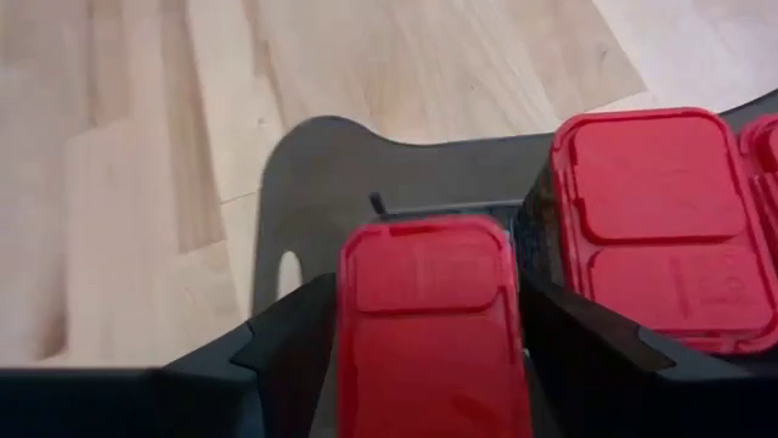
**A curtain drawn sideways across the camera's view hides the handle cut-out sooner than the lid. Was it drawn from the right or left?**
left

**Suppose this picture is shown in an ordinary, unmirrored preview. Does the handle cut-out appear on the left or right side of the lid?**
left

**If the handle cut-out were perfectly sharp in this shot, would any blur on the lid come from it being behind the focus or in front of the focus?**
in front of the focus

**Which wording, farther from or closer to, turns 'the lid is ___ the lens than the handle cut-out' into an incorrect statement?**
farther from

